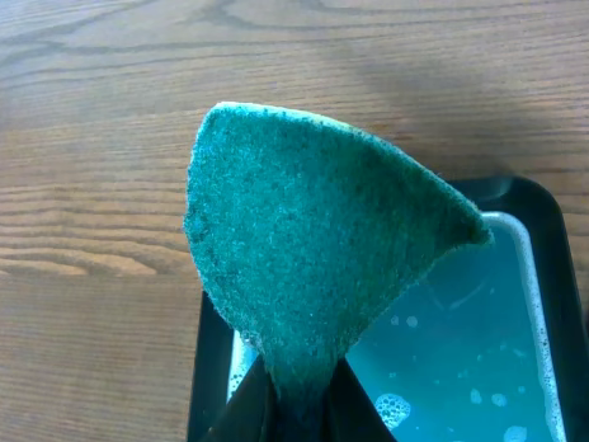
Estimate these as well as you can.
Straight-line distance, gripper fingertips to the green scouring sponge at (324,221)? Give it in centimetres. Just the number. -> 4.0
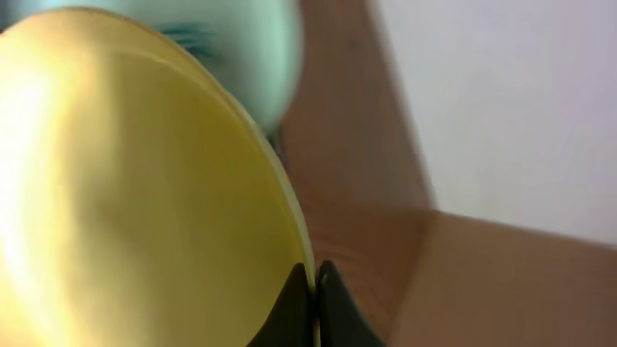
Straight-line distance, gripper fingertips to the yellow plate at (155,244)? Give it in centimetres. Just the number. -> 7.4
